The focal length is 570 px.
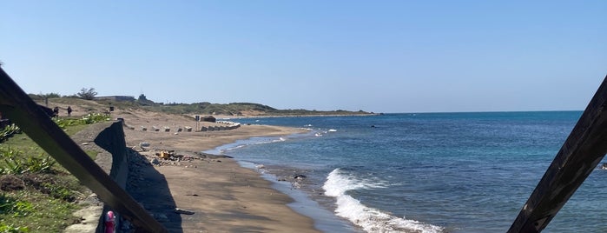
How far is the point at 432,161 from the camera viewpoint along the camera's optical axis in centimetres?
3111

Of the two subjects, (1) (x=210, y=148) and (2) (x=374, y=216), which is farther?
(1) (x=210, y=148)

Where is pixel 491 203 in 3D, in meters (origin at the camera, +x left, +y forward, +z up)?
(-5.53, 16.70, -2.55)

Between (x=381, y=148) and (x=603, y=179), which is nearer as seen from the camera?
(x=603, y=179)

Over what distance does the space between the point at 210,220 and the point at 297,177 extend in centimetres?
1060

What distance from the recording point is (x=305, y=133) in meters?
61.9

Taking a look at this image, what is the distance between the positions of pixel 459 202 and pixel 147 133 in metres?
31.1

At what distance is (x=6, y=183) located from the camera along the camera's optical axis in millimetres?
6965

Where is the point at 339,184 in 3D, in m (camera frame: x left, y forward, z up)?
(-1.30, 20.16, -2.43)

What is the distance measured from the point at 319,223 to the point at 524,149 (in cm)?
3187

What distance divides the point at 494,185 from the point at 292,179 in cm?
750

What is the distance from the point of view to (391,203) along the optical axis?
53.8 feet

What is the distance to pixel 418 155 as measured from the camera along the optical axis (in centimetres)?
3503

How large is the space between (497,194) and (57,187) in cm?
1481

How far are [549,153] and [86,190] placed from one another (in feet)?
118

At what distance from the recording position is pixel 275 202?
1595 cm

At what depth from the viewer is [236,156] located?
32.0 metres

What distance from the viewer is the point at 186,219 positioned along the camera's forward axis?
1148cm

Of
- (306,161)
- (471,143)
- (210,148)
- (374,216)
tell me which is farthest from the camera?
(471,143)

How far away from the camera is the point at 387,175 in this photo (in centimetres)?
2388

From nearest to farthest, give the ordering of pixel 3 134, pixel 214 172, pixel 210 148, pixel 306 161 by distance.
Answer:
pixel 3 134 < pixel 214 172 < pixel 306 161 < pixel 210 148

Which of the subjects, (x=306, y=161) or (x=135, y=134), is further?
(x=135, y=134)

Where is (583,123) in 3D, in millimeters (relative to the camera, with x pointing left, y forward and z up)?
(-711, 1436, -19)
